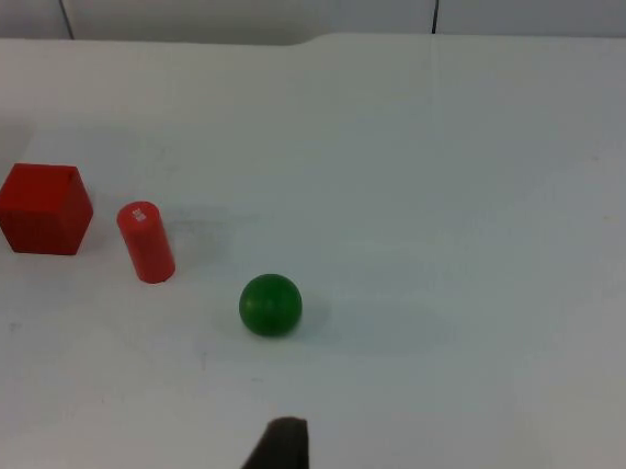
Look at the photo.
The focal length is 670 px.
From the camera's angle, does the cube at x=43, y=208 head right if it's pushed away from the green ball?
no

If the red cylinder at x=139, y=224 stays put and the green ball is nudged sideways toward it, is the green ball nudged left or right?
left

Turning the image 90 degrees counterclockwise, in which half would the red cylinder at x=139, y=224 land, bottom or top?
bottom

